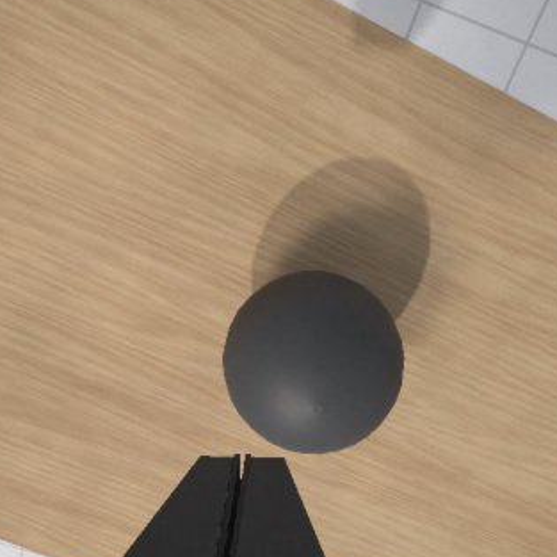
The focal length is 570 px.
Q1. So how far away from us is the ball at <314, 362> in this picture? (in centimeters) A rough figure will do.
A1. approximately 15 centimetres

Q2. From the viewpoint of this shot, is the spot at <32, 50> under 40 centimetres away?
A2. yes

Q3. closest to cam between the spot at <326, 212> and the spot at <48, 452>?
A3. the spot at <326, 212>

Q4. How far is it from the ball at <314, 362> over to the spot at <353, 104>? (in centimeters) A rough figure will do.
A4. approximately 9 centimetres

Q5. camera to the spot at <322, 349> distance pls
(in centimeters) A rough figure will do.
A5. approximately 16 centimetres

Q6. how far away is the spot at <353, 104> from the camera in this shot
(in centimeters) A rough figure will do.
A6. approximately 19 centimetres

